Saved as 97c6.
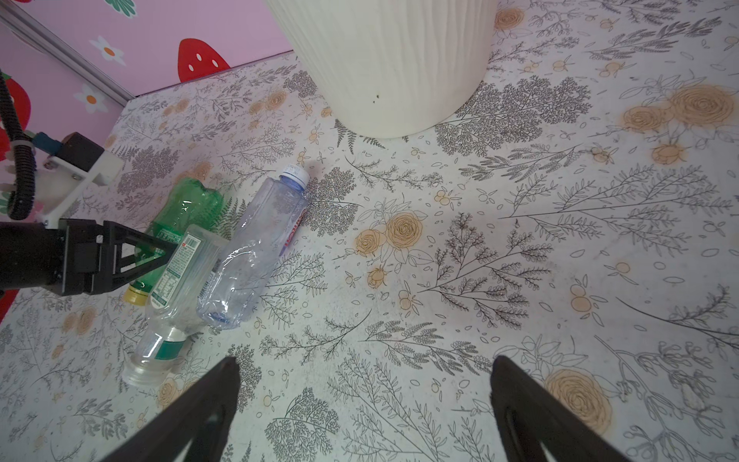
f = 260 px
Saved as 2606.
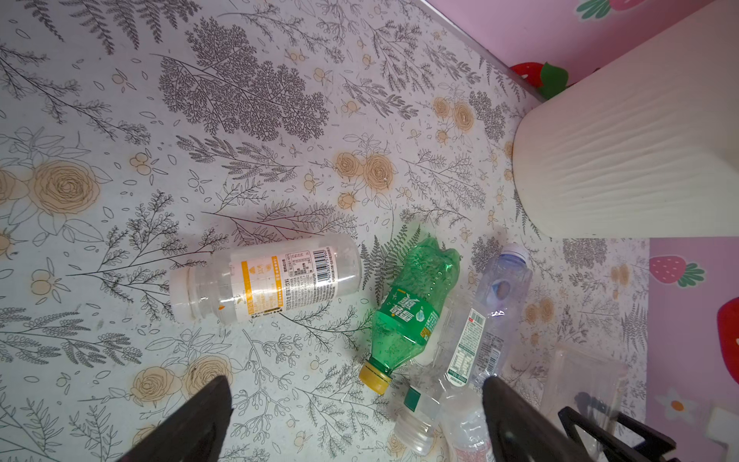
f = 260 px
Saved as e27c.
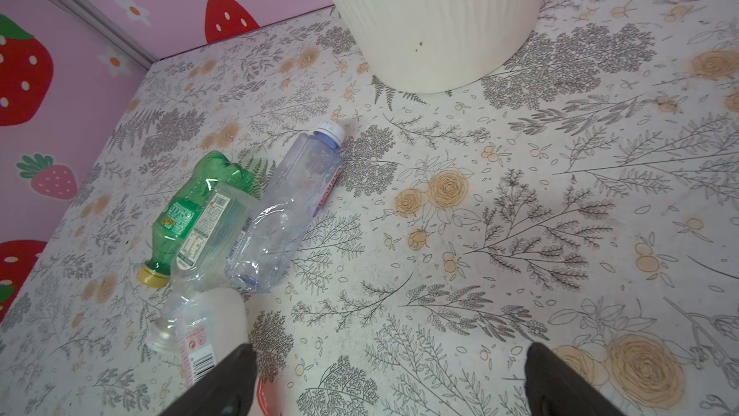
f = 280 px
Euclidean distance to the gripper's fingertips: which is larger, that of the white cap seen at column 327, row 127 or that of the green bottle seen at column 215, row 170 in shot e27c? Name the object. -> The green bottle
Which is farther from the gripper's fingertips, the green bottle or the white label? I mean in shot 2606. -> The white label
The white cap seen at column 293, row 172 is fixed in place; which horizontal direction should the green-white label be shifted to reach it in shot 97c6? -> Right
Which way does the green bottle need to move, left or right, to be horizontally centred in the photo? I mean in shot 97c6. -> Right
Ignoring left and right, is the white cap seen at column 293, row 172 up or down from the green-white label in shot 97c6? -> Up
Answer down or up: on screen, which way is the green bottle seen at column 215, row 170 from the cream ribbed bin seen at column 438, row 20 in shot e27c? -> Down
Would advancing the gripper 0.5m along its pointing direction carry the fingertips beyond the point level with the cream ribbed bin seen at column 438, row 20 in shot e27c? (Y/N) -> Y
